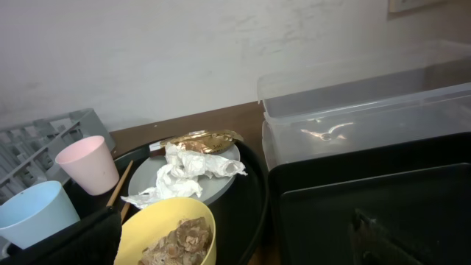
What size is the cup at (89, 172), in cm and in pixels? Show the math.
Real size ~ 10.1 cm
Edge pixels: (76, 142), (99, 193)
Apparent size = sqrt((99 - 76)**2 + (193 - 142)**2) = 56 px
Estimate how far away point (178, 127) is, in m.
0.589
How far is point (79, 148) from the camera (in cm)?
42.0
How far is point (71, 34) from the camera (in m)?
0.546
